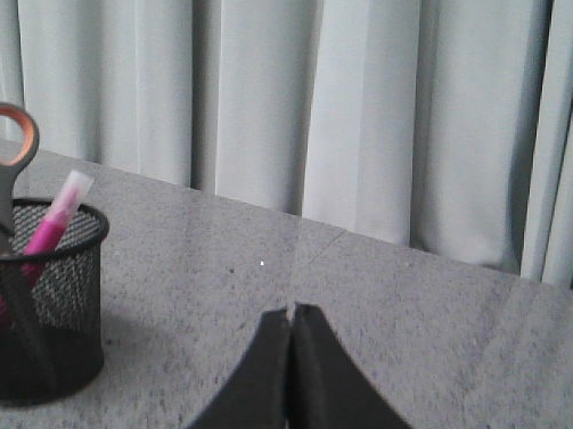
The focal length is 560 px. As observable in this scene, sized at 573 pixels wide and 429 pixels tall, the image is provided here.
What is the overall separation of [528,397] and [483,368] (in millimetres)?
36

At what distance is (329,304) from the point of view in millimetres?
468

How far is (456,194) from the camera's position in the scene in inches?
24.03

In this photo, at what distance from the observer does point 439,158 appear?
605mm

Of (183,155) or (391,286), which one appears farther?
(183,155)

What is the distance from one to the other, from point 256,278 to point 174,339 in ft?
0.386

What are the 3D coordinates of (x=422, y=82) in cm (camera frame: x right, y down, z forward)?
(14.4, -14.0, 58.5)

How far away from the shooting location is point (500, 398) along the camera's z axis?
372 millimetres

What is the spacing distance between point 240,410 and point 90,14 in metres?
0.748

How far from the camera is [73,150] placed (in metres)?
0.773

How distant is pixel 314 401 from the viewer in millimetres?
79

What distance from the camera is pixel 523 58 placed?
1.764 ft

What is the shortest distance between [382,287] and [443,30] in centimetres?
27.4

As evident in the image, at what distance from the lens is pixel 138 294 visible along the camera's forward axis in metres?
0.448

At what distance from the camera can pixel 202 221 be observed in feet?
1.982

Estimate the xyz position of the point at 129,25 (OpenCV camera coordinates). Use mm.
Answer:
(-198, -238, 704)

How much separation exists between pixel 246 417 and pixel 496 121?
553 millimetres

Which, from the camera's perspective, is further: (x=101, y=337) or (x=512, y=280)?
(x=512, y=280)

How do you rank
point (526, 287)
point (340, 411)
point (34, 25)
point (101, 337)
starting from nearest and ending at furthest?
point (340, 411) < point (101, 337) < point (526, 287) < point (34, 25)

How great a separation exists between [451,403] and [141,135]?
0.505m

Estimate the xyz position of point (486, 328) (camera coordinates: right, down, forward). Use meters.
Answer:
(0.164, 0.093, 0.458)

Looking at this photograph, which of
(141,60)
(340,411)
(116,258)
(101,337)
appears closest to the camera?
(340,411)

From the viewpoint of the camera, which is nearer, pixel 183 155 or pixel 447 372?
pixel 447 372
